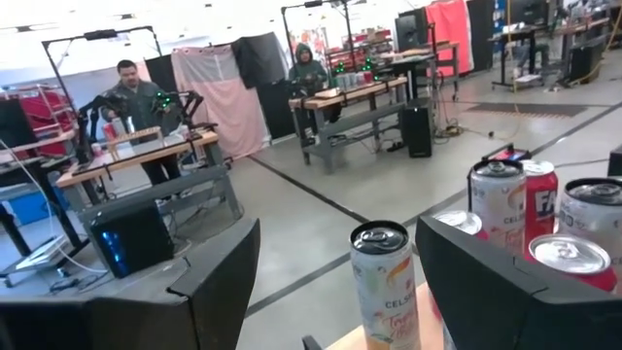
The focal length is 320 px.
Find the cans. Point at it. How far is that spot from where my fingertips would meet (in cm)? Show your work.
Where the fingertips would meet: pixel (342, 232), depth: about 11.0 cm
Cans: pixel (386, 282), depth: about 27.3 cm
Ahead = object depth - fingertip depth = 27.3 - 11.0 = 16.3 cm
Right of the fingertips: about 5.4 cm
Down from the fingertips: about 7.2 cm
Straight-line distance = sqrt(ahead^2 + right^2 + down^2) = sqrt(16.3^2 + 5.4^2 + 7.2^2) = 18.6 cm
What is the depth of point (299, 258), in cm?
228.6
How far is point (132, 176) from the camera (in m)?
3.343
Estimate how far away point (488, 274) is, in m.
0.070
